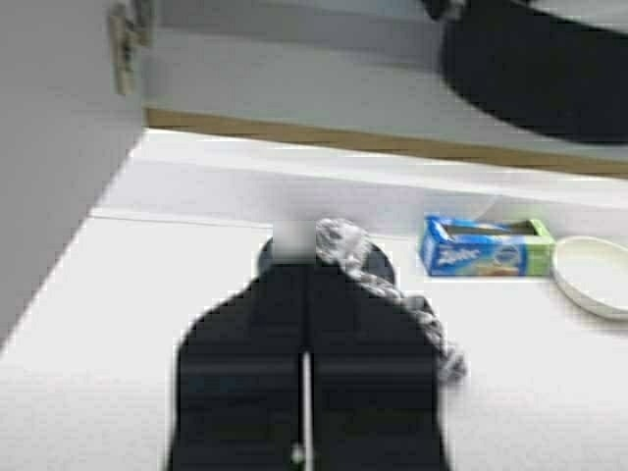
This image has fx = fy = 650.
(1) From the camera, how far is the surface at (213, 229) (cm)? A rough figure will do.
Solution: 94 centimetres.
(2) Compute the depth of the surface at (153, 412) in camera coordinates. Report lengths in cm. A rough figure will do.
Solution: 69 centimetres.
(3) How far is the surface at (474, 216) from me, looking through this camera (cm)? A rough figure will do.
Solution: 94 centimetres.
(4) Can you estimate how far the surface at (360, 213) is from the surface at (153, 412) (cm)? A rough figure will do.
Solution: 42 centimetres.
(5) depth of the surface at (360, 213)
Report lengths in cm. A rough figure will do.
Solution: 95 centimetres.
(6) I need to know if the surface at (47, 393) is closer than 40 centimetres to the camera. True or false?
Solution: False.
